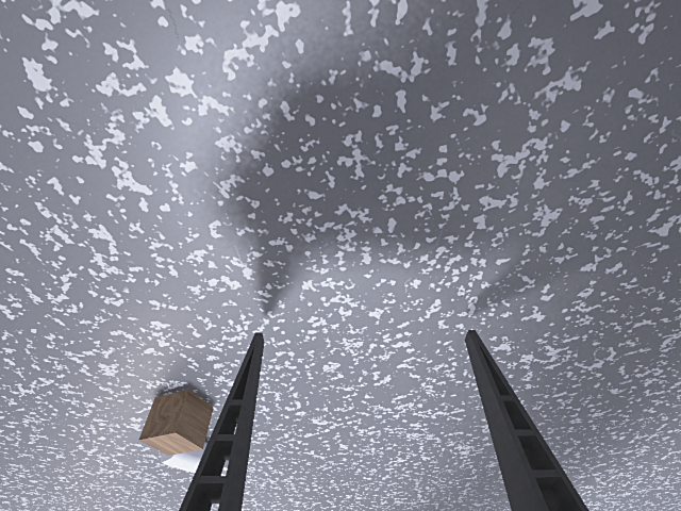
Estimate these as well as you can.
Relative to the end effector, the block at (177, 423) falls on the left.
The horizontal offset in the image from the tool tip to the point at (498, 484) is 101 mm to the right.
In the pointing direction, the distance still to close between the jaws and the point at (629, 332) is 8 mm.
